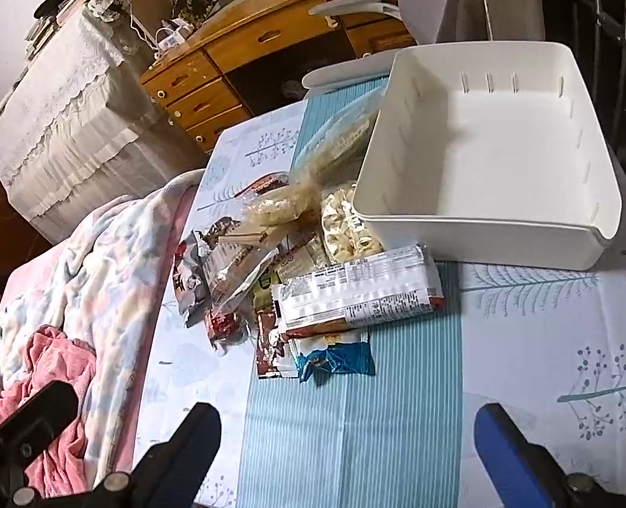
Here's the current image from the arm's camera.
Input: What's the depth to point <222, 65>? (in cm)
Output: 123.5 cm
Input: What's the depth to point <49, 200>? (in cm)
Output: 180.7 cm
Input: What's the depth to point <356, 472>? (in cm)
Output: 29.0 cm
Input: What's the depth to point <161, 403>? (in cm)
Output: 43.9 cm
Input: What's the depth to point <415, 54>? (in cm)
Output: 46.0 cm
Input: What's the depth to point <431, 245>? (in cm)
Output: 33.8 cm
